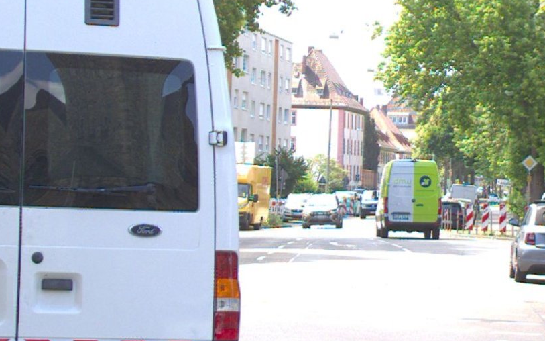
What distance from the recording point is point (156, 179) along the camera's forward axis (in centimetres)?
1189

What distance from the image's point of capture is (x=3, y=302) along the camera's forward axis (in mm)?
9130

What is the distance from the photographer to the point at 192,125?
9.99m

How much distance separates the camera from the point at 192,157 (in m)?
9.90

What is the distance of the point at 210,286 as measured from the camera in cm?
933

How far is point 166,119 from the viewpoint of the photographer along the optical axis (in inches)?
381

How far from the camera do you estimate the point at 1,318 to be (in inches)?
360

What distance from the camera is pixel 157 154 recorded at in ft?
38.5

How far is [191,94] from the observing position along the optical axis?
10.2 meters
